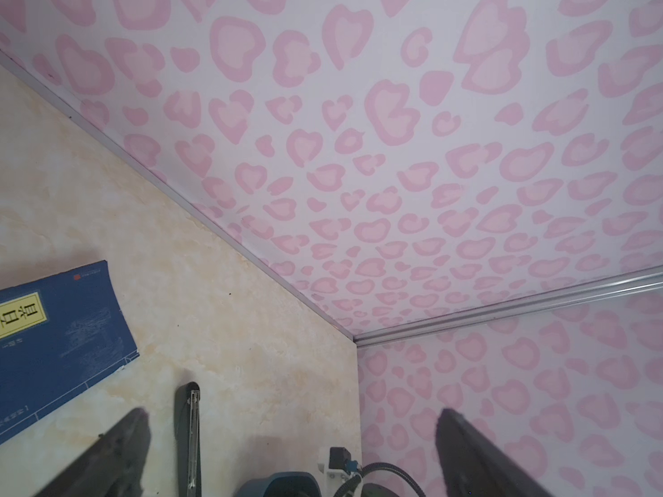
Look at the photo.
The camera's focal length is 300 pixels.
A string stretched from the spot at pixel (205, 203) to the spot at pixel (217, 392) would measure 33 centimetres.
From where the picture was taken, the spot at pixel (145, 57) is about 38 centimetres away.
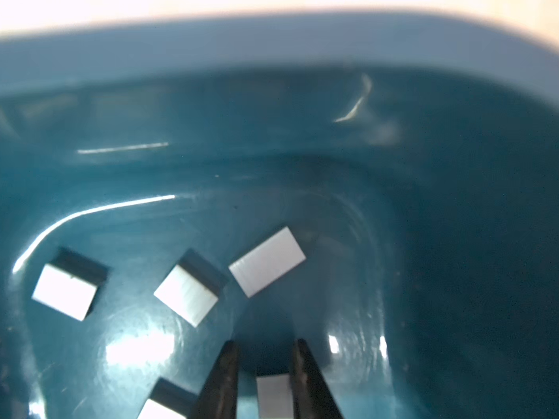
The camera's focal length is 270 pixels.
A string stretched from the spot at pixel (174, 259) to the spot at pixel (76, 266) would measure 3 centimetres.
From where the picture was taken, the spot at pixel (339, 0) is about 9 centimetres away.
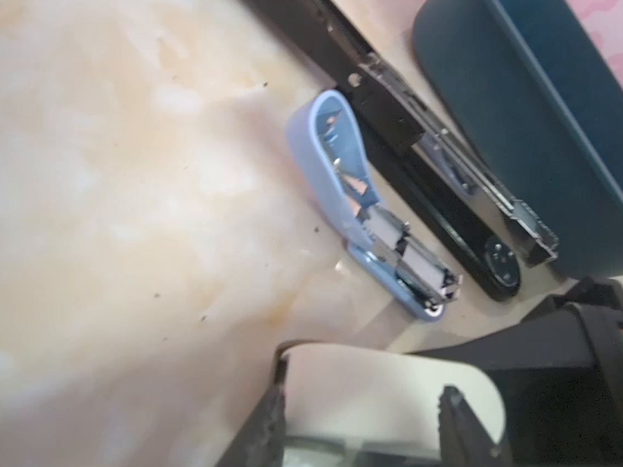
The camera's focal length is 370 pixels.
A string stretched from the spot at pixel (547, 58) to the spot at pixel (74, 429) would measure 39 centimetres.
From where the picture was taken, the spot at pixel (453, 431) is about 8 centimetres away.
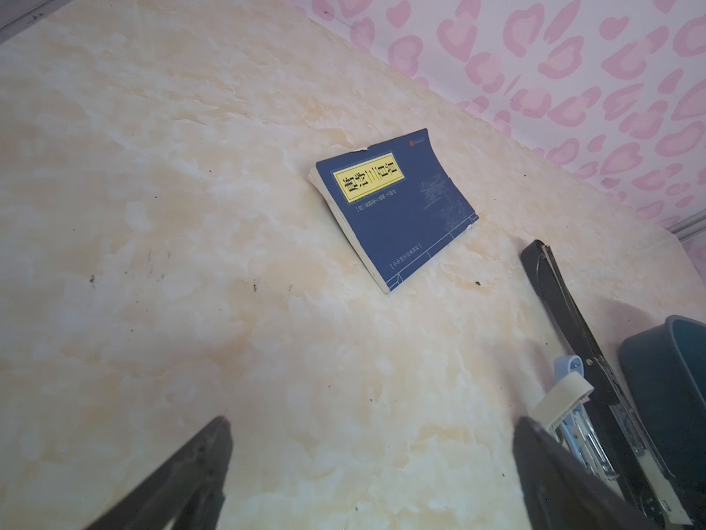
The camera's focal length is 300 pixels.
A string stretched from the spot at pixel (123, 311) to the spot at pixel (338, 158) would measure 20 centimetres.
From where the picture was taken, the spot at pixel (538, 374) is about 30 centimetres away.
